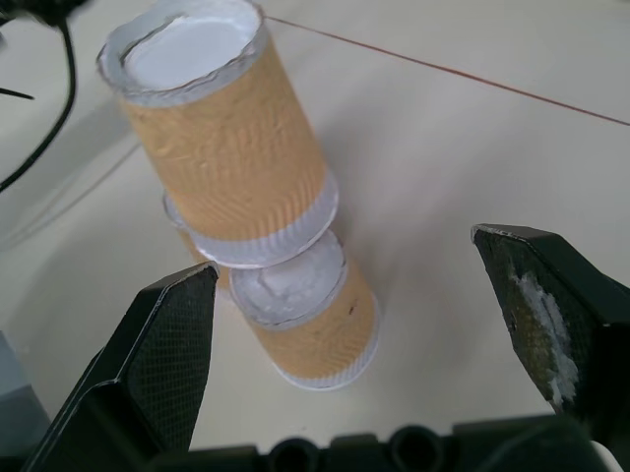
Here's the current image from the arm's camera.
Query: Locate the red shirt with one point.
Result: I can't spot any red shirt.
Query: Give a pixel on the top cup, and its distance along the optical axis in millimetres.
Result: (226, 147), 113 millimeters
Query: How far is pixel (322, 37) from me, looking through this camera? Roughly is fine.
Result: about 390 millimeters
Query: Relative to the camera, is pixel (112, 167) nearer than pixel (179, 431)? Reply YES or NO.
Result: NO
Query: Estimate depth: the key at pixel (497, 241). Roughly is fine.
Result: I don't see the key anywhere in the frame.
